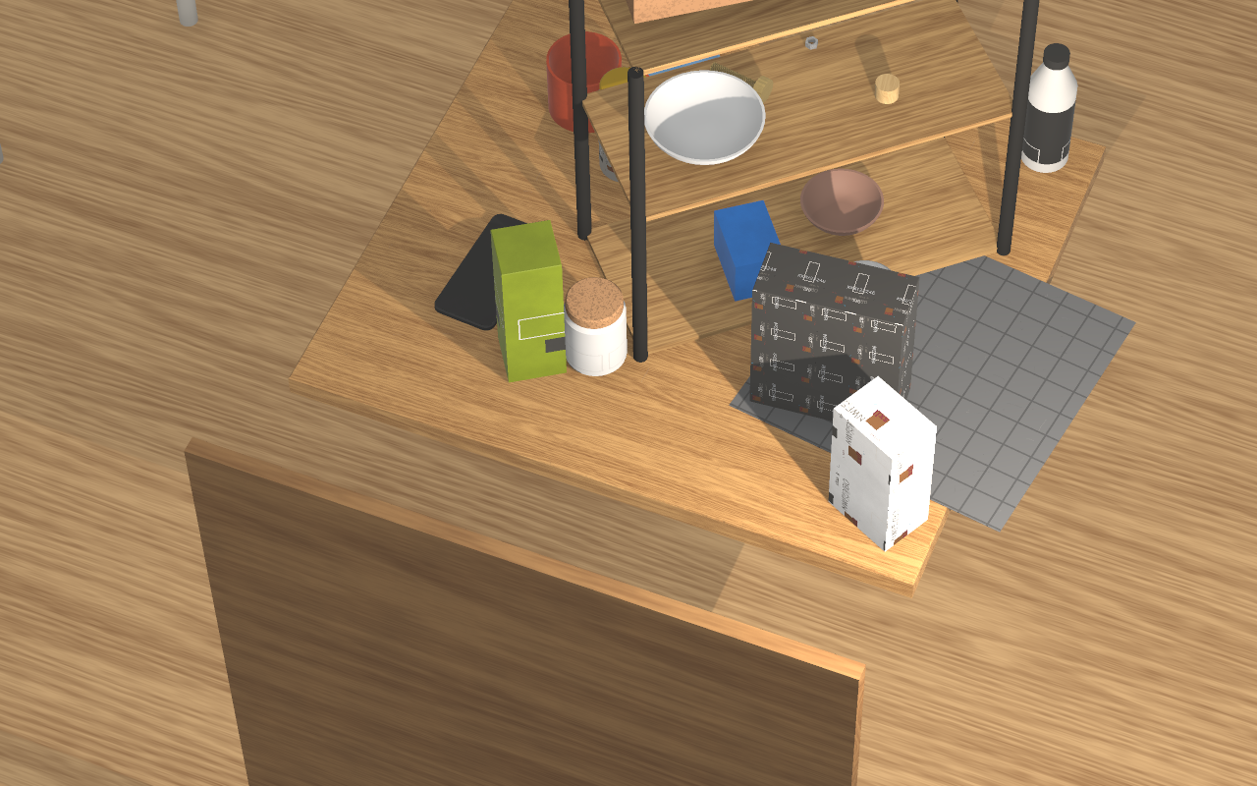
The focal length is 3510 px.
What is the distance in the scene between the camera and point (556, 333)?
3878 mm

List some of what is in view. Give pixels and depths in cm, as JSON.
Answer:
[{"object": "box", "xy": [881, 463], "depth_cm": 367.4}, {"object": "block", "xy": [742, 244], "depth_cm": 396.0}]

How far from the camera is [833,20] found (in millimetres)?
3618

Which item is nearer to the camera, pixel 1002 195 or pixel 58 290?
pixel 1002 195

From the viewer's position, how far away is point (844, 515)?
3.815 metres

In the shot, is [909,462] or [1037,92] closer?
[909,462]

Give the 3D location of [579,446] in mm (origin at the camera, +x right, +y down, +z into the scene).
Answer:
(-54, 59, 3878)

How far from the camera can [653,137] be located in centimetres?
378.8

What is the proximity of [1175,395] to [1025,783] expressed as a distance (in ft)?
2.177

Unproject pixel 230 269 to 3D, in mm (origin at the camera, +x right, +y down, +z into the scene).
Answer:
(-566, -175, 4986)

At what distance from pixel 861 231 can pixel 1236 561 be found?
3.052 feet

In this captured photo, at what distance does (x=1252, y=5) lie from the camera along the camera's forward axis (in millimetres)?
5267

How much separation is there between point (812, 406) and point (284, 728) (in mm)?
762

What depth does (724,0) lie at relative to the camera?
3620mm

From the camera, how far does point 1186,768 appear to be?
4.471 metres

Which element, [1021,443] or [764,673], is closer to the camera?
[764,673]

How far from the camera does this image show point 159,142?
513.1 centimetres

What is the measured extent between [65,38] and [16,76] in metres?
0.099
